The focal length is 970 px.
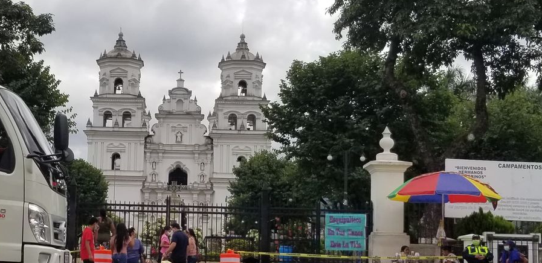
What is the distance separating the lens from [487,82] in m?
31.2

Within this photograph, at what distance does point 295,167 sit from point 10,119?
35.8 m

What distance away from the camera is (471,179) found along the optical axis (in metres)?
23.1

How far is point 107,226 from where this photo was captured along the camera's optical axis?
19759 millimetres

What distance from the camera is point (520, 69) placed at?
30.9 m

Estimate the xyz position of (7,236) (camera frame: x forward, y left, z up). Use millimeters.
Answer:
(9657, 2688, -1075)

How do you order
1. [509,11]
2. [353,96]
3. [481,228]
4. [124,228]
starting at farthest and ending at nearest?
[353,96] → [509,11] → [481,228] → [124,228]

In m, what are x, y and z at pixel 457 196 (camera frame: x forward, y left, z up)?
(22.57, -4.22, -1.51)

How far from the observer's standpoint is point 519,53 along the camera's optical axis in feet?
101

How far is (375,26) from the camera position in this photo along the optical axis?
31.0 m

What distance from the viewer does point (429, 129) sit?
4179cm

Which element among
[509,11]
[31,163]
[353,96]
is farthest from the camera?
[353,96]

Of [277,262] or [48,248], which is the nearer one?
[48,248]

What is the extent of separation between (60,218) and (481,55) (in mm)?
22272

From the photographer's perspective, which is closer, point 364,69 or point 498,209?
point 498,209

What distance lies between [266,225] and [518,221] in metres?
7.37

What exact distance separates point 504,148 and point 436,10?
58.6ft

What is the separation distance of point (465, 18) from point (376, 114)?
11958 millimetres

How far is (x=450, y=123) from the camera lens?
45.7 metres

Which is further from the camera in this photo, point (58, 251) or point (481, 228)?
point (481, 228)

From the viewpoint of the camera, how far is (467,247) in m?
18.8

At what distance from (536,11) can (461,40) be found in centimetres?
237

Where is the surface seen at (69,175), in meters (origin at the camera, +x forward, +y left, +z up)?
(12.59, 2.65, -0.58)
